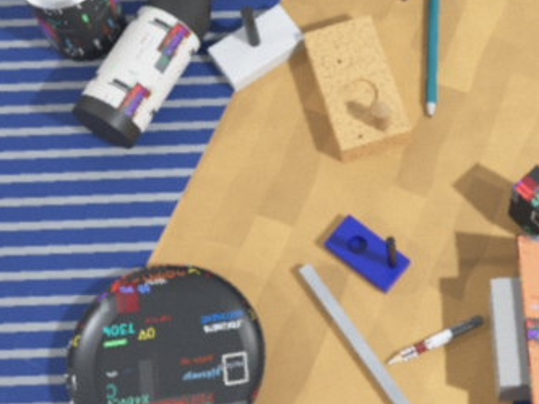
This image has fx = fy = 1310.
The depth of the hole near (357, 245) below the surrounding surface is 1 centimetre.
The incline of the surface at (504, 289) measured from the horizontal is 0 degrees.
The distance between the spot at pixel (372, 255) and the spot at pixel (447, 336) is 9 centimetres.
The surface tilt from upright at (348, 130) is 90 degrees.
